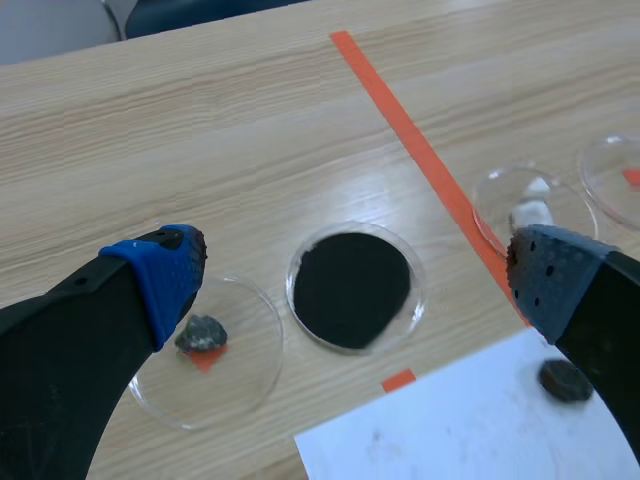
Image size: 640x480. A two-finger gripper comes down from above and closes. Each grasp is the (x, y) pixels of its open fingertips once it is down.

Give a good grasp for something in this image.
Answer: [[195, 373], [215, 308]]

